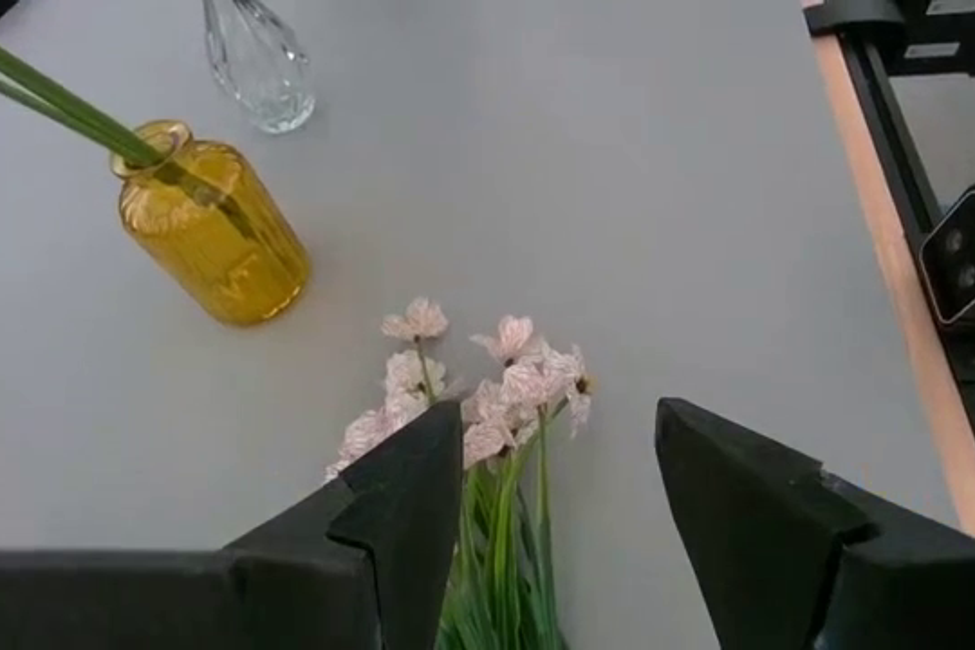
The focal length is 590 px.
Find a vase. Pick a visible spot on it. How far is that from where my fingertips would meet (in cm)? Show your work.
Where the fingertips would meet: at (555, 433), depth ≈ 11.0 cm
Vase: at (201, 215), depth ≈ 25.4 cm
Forward = object depth − fingertip depth = 25.4 − 11.0 = 14.4 cm
Right of the fingertips ≈ -14.1 cm
Down from the fingertips ≈ -6.9 cm
Straight-line distance = √(forward² + right² + down²) = √(14.4² + (-14.1)² + (-6.9)²) = 21.3 cm
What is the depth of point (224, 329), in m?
0.307
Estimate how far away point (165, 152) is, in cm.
24.8
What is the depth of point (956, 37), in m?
0.558
